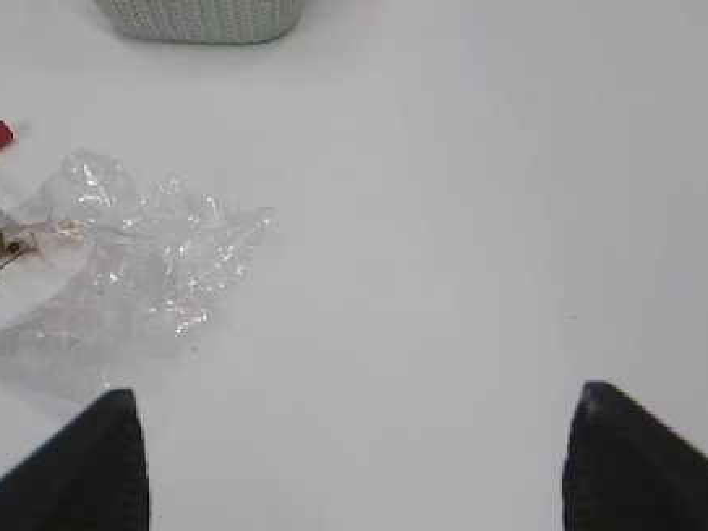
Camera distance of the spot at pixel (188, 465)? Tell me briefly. The depth is 34.8cm.
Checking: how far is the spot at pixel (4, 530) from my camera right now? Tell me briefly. 8.1cm, roughly.
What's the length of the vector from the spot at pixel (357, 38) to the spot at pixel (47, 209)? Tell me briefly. Roughly 22.0cm in a straight line.
